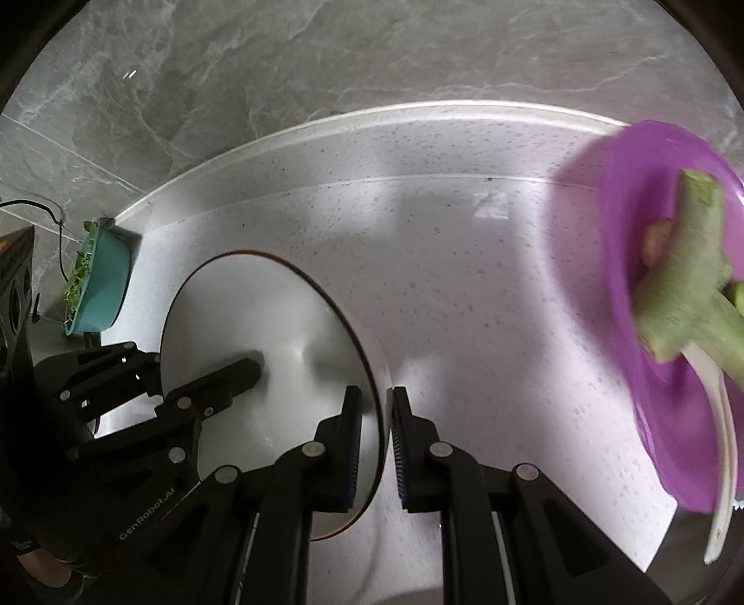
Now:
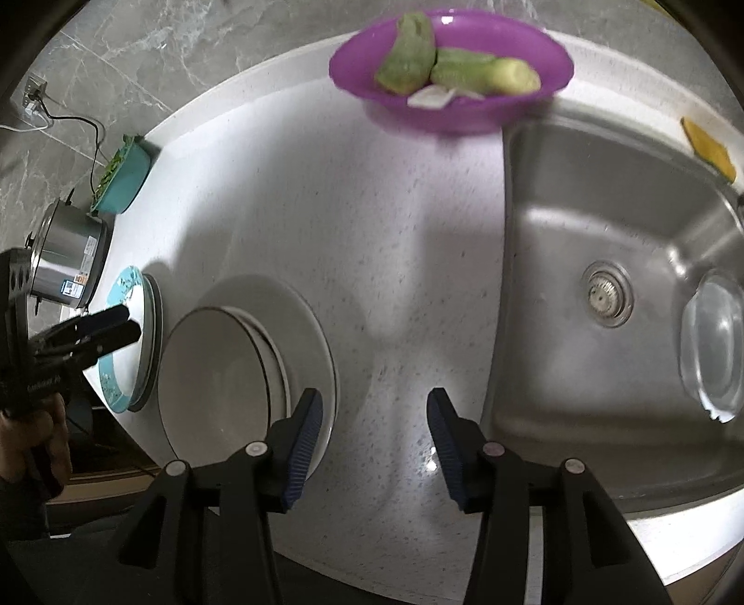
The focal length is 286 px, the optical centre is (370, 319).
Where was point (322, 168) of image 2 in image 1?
[507, 453]
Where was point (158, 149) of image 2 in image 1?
[137, 237]
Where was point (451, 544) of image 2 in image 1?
out of view
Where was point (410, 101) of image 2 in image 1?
moved
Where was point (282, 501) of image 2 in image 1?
on the gripper
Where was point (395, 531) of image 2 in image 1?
out of view
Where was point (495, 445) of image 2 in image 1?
on the gripper
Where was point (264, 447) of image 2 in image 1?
on the gripper
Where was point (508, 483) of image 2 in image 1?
on the gripper
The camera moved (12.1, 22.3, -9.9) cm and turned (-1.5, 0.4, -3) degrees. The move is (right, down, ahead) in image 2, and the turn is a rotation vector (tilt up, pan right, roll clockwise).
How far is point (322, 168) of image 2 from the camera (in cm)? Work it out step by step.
In image 1: (507, 453)
Lens distortion: too large to triangulate
Depth by eye ~ 24.2 cm
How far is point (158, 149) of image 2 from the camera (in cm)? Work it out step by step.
In image 1: (137, 237)
Lens distortion: too large to triangulate
Depth by eye ~ 42.6 cm
